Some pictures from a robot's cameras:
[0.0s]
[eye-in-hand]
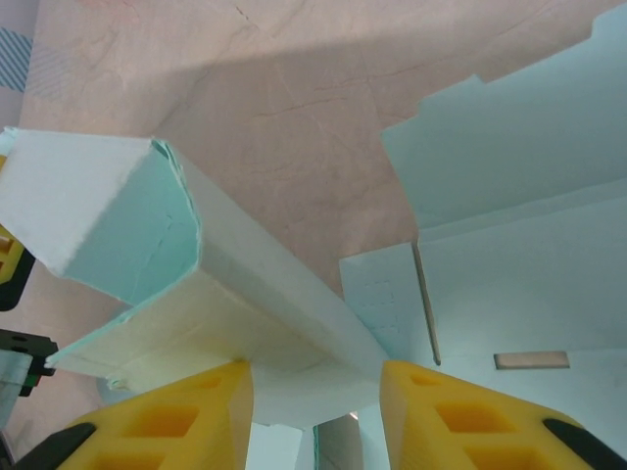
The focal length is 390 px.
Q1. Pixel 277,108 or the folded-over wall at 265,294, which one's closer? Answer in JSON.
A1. {"answer": "folded-over wall at 265,294"}

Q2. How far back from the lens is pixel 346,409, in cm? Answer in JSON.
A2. {"answer_cm": 13.7}

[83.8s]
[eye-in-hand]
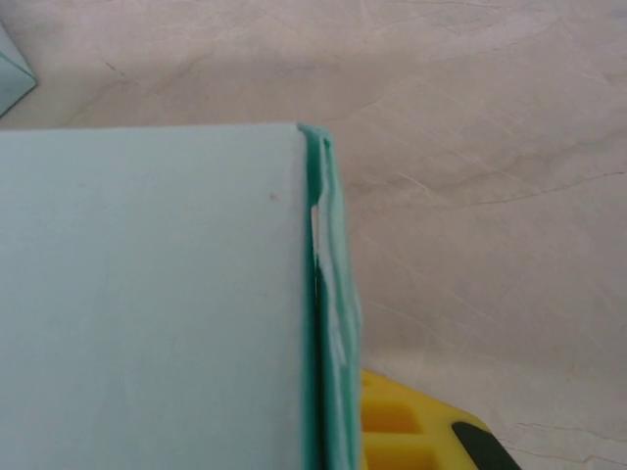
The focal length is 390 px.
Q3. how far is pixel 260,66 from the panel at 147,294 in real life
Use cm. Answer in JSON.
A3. {"answer_cm": 18.2}

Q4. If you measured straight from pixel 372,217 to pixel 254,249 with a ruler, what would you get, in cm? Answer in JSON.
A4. {"answer_cm": 11.9}

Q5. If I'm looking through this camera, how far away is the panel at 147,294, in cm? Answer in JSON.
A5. {"answer_cm": 6.3}

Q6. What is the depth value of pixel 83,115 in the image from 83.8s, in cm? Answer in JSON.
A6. {"answer_cm": 23.5}

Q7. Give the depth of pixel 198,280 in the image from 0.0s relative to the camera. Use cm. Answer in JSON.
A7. {"answer_cm": 6.7}

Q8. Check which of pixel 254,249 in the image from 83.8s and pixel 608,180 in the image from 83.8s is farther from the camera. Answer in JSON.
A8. {"answer": "pixel 608,180 in the image from 83.8s"}

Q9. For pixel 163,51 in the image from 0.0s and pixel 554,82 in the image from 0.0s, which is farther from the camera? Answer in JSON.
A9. {"answer": "pixel 163,51 in the image from 0.0s"}

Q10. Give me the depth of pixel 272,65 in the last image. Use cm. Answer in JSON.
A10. {"answer_cm": 21.1}

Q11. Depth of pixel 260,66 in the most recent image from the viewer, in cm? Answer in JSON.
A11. {"answer_cm": 21.3}

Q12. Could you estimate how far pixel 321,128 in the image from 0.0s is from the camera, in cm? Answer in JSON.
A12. {"answer_cm": 17.9}

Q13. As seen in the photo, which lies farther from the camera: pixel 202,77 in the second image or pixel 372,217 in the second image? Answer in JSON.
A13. {"answer": "pixel 202,77 in the second image"}

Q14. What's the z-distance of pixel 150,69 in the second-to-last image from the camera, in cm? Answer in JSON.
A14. {"answer_cm": 30.3}

